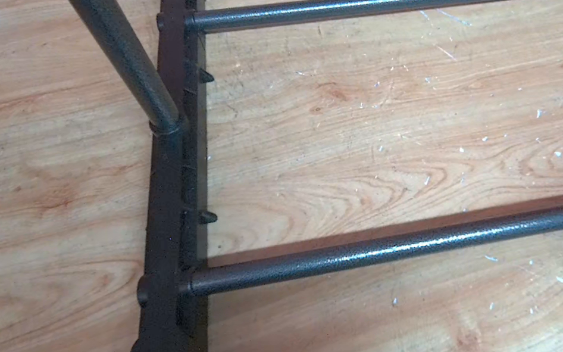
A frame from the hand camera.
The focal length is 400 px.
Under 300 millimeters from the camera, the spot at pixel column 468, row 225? Yep.
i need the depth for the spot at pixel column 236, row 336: Roughly 217 millimeters.
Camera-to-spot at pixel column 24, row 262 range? Roughly 260 millimeters.
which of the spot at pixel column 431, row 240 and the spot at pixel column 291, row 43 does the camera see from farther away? The spot at pixel column 291, row 43.
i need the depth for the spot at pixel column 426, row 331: Roughly 198 millimeters.
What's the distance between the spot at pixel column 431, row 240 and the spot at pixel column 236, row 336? Roughly 112 millimeters.
